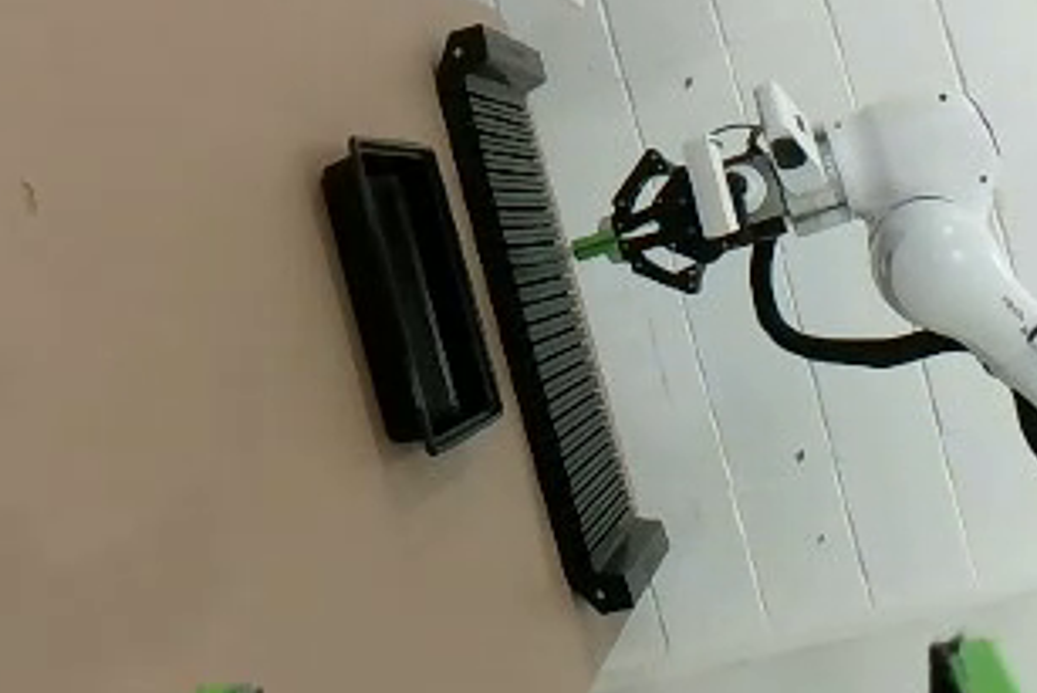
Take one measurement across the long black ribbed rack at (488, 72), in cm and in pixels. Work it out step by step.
Physical span ≈ 47.4 cm
Opposite edges: (477, 29), (627, 605)
Apparent span = sqrt((627 - 477)^2 + (605 - 29)^2) = 595 px
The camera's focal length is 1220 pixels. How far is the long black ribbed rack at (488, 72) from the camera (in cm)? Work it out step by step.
Depth = focal length * physical span / apparent span = 1220 * 47.4 / 595 = 97.2 cm
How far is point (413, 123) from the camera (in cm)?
85.7
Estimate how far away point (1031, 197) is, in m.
2.040
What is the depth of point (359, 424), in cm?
66.3
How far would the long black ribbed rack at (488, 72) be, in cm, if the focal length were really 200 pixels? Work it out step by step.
Depth = focal length * physical span / apparent span = 200 * 47.4 / 595 = 15.9 cm
